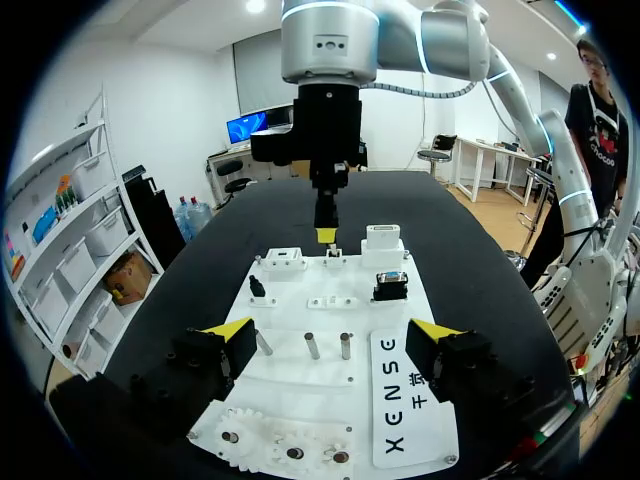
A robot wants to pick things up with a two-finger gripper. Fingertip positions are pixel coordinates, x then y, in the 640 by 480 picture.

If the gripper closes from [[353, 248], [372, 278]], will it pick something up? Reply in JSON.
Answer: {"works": false, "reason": "misses"}

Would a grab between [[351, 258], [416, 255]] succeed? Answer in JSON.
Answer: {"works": false, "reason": "misses"}

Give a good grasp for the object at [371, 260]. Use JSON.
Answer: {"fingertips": [[352, 250], [414, 247]]}

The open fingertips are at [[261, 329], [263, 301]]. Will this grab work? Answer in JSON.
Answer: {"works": false, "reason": "misses"}

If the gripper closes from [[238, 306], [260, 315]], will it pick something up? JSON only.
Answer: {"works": false, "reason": "misses"}

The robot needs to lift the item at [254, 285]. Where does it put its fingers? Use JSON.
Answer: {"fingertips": [[241, 297], [281, 292]]}

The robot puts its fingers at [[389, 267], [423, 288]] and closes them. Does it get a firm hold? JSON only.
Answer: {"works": false, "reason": "misses"}

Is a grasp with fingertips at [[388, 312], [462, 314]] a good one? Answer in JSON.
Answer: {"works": false, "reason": "misses"}

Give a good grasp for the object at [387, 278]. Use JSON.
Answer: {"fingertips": [[353, 294], [425, 292]]}

